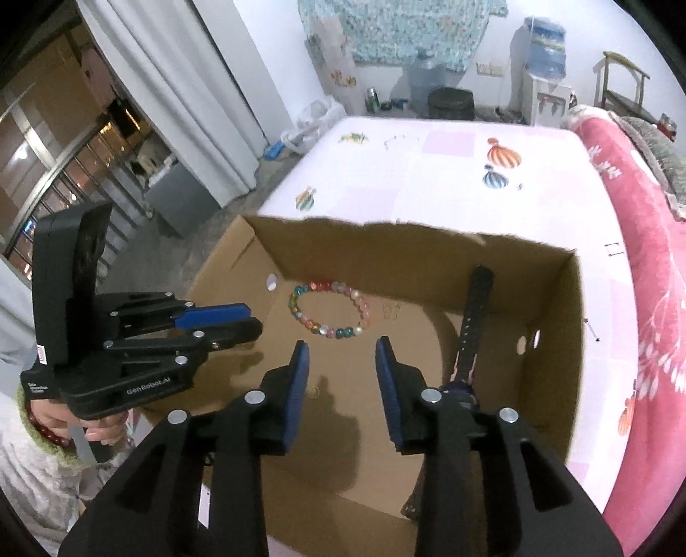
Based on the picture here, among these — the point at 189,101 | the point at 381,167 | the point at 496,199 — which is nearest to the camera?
the point at 496,199

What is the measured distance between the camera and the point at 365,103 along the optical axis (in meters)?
1.518

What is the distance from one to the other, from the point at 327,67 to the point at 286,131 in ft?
1.909

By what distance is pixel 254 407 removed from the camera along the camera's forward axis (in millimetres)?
68

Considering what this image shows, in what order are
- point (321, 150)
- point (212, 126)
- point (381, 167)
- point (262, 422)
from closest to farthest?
point (262, 422) < point (381, 167) < point (321, 150) < point (212, 126)

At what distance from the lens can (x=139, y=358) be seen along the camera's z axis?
0.357ft

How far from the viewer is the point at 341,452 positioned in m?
0.204

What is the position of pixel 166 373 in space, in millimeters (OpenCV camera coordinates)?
(-88, 46, 106)

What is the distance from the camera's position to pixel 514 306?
0.195 m

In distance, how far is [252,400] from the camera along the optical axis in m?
0.071

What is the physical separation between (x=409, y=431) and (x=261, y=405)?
43 millimetres

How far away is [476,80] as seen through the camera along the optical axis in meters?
1.151

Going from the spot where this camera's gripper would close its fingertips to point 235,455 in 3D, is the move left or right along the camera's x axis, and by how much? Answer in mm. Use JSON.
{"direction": "left", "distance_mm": 26}

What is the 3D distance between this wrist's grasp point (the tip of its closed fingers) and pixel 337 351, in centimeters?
13.3

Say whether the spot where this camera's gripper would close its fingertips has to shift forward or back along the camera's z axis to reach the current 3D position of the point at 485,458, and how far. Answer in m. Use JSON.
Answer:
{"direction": "back", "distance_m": 0.074}

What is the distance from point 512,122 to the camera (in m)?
1.144

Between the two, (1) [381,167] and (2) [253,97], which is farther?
(2) [253,97]

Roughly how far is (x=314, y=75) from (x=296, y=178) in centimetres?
160.2

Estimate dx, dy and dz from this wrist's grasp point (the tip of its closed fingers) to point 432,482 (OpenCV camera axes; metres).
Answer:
(0.020, 0.008, -0.085)

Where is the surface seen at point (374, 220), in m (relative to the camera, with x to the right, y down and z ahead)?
(0.046, -0.083, 0.342)

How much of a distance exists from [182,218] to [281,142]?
2.631 feet

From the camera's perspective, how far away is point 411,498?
0.527ft

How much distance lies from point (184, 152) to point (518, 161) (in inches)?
54.37

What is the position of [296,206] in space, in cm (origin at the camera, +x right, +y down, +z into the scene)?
(-6.8, -12.2, 40.3)

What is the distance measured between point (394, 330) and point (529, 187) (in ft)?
0.959

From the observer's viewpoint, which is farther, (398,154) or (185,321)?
(398,154)
